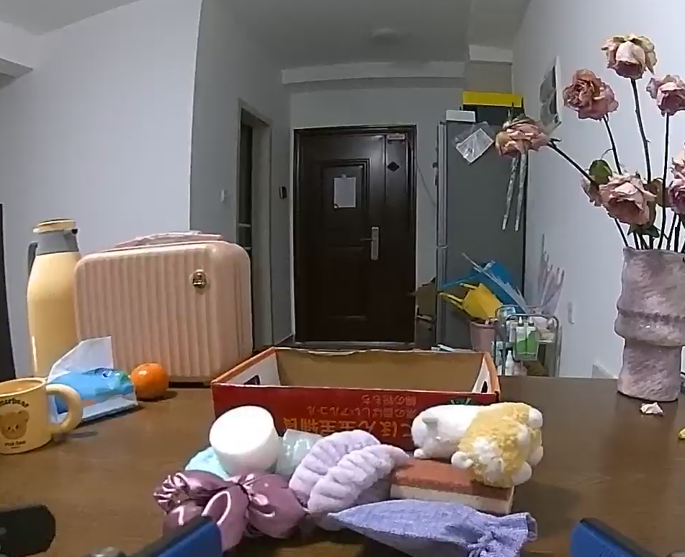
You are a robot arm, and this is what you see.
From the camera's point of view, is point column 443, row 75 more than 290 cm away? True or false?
true
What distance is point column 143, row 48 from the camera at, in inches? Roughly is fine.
122
